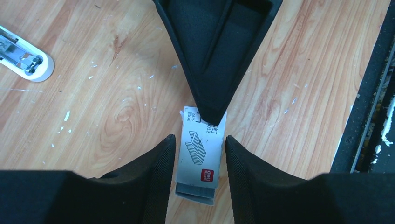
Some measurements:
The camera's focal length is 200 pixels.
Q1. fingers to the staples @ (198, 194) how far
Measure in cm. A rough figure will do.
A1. About 4 centimetres straight-line.

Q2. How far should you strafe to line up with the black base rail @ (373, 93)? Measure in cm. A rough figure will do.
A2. 14 centimetres right, more or less.

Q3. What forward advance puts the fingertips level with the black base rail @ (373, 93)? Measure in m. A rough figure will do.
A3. The black base rail @ (373, 93) is 0.04 metres ahead.

